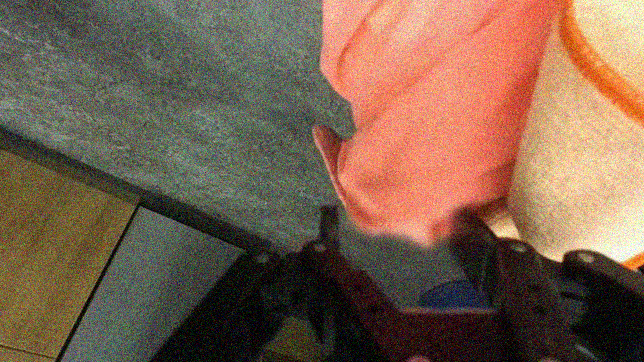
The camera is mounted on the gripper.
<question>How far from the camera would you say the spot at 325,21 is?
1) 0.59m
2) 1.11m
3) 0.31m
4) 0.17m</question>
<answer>4</answer>
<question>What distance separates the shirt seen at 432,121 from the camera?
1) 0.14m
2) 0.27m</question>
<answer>1</answer>
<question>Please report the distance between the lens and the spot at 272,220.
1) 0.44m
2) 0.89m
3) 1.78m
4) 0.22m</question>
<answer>3</answer>
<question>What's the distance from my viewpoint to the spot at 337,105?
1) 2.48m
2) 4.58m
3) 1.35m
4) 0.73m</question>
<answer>3</answer>
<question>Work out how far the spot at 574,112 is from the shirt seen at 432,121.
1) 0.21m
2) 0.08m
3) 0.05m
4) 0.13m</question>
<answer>3</answer>
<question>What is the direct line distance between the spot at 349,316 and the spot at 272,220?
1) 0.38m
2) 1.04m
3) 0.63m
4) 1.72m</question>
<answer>4</answer>
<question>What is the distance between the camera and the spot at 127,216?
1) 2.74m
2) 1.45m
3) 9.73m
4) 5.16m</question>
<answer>2</answer>
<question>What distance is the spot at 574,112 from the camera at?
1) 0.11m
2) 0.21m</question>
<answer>1</answer>
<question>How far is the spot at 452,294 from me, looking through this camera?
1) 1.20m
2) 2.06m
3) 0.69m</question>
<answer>2</answer>
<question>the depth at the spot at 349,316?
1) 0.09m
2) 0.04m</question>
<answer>1</answer>
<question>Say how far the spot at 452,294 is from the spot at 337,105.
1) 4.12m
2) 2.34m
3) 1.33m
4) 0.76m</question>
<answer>3</answer>
